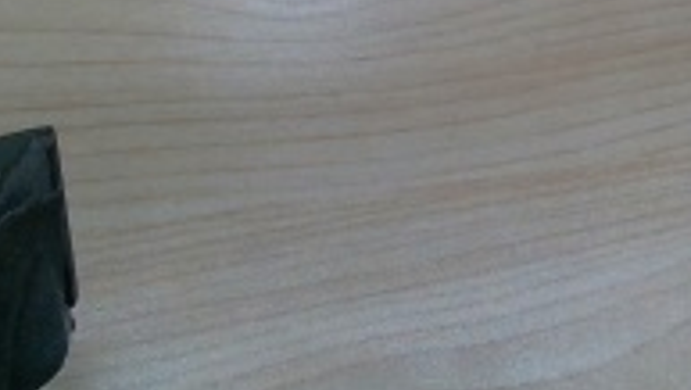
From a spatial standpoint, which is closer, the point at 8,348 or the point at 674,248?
the point at 8,348

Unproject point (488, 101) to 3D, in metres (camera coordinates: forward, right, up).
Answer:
(0.154, 0.029, 0.019)

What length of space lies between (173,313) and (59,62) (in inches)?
2.08

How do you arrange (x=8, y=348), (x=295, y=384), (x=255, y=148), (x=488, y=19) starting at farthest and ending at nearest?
(x=488, y=19), (x=255, y=148), (x=295, y=384), (x=8, y=348)

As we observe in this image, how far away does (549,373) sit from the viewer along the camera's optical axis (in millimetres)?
124

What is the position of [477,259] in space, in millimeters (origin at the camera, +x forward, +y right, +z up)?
(133, 23, -11)

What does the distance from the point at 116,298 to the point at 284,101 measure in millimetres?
48

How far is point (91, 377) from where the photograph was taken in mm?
110

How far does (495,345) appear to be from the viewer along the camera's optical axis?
12.5cm

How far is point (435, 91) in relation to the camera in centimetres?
15.3

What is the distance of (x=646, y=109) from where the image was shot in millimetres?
162

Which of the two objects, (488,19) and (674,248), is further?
(488,19)

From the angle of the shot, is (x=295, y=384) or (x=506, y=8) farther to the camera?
(x=506, y=8)

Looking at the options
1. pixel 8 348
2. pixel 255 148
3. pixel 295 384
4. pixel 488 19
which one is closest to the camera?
pixel 8 348

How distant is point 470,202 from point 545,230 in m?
0.014

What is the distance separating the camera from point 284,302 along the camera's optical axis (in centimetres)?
12.2

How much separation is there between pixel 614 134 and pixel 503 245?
0.040 meters

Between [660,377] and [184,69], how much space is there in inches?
3.87

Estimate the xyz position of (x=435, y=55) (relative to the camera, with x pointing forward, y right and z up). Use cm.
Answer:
(15.9, 1.9, 2.9)

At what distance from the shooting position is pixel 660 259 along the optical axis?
5.53 inches

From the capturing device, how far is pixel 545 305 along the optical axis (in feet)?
0.428

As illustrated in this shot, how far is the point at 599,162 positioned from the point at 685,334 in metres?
0.036

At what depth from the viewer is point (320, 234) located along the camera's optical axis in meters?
0.130
